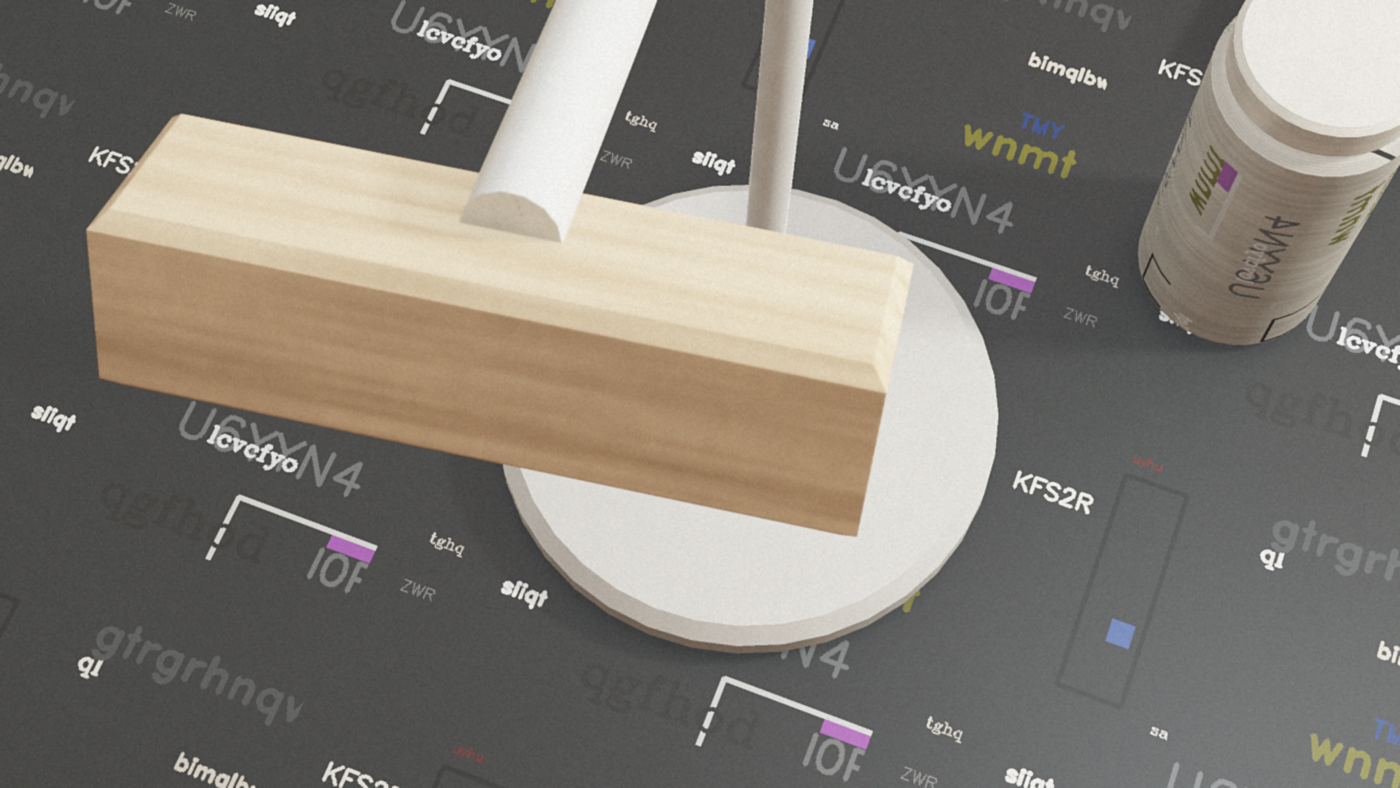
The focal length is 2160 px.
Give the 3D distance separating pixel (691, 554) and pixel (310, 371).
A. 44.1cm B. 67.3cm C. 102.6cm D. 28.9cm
A
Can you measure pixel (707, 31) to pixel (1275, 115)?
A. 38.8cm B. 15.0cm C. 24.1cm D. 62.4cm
C
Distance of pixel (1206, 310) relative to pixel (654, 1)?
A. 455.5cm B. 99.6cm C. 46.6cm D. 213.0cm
C
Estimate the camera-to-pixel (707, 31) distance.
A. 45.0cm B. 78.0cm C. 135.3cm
B
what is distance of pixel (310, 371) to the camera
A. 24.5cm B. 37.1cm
A
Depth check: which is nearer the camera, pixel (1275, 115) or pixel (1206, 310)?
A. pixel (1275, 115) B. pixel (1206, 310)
A
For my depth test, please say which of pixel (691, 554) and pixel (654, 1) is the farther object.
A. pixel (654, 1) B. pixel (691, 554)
B
